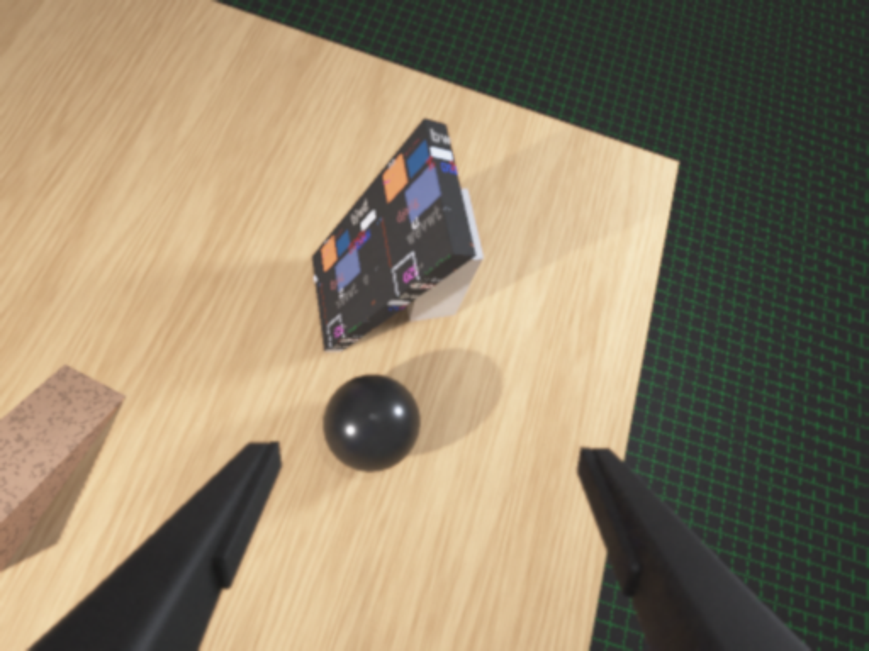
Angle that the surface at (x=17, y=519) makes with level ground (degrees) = 89 deg
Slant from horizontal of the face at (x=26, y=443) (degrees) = 22 deg
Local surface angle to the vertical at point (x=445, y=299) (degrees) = 0 deg
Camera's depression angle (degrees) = 72 deg
